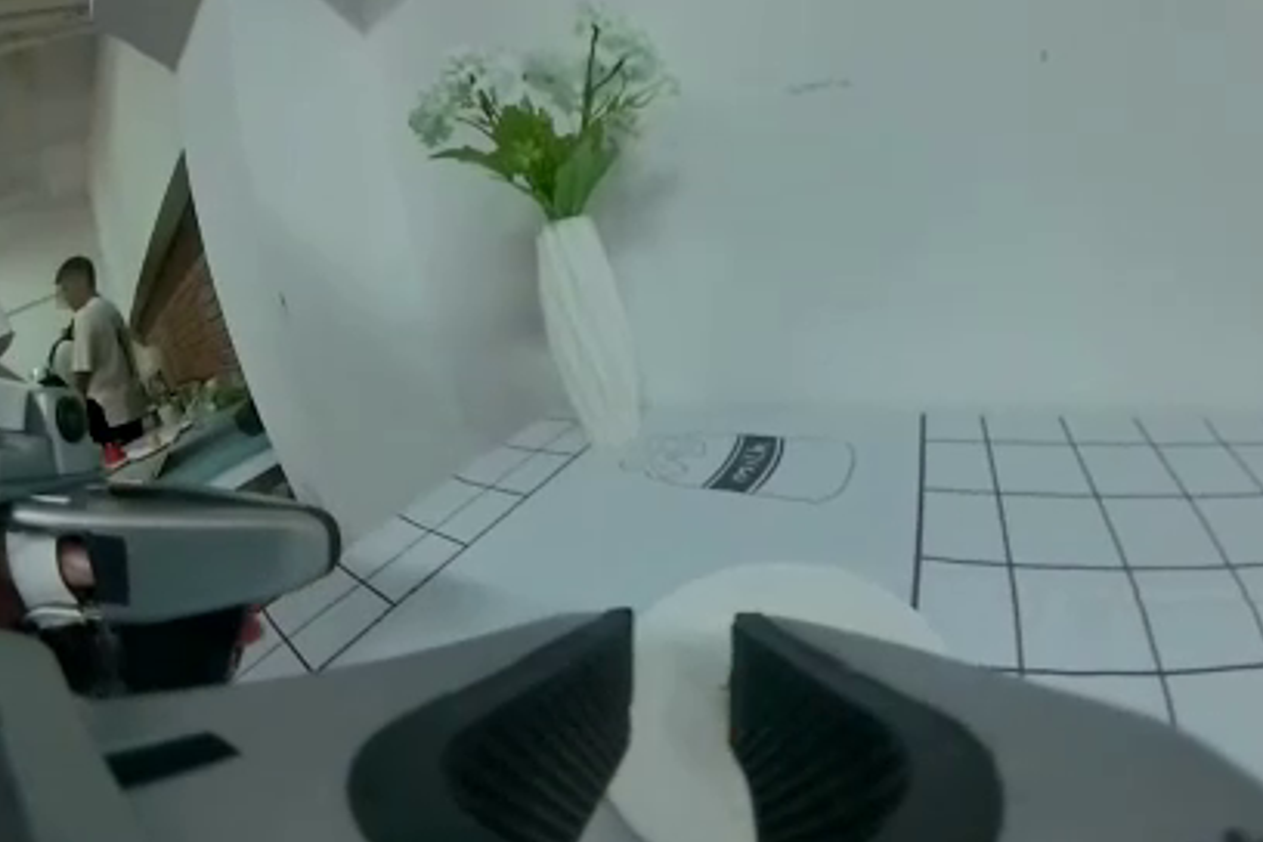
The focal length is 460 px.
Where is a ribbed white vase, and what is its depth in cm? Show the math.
Position in the image: (592, 332)
Endpoints: (548, 346), (630, 325)
Size in pixels = √((630 − 548)² + (346 − 325)²) = 85 px
Physical size ≈ 7.4 cm
Distance from the camera = focal length × physical size / size in pixels = 460 × 7.4 / 85 = 40.0 cm
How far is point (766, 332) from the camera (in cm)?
43.7
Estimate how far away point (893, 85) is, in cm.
30.8
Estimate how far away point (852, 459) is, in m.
0.35
